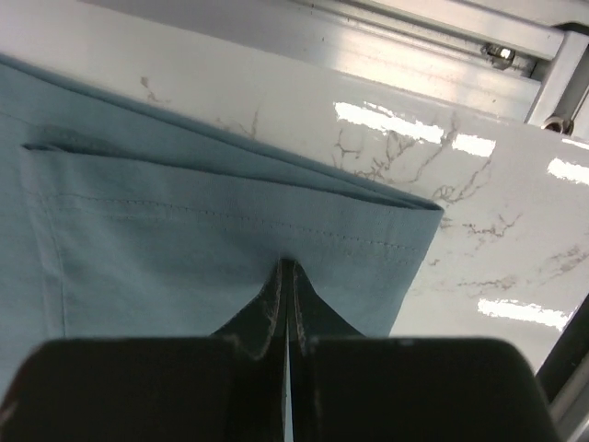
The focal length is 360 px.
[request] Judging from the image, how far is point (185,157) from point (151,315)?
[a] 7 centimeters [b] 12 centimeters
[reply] a
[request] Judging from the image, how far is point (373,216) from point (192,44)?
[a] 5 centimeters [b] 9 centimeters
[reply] b
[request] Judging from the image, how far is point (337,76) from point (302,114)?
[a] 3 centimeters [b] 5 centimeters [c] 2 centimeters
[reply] c
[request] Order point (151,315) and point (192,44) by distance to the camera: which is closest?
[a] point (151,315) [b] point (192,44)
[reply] b
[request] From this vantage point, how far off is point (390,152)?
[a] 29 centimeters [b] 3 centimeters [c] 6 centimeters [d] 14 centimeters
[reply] d
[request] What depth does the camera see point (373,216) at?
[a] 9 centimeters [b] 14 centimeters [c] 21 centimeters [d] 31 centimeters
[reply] b
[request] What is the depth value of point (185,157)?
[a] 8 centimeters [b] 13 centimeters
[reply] b
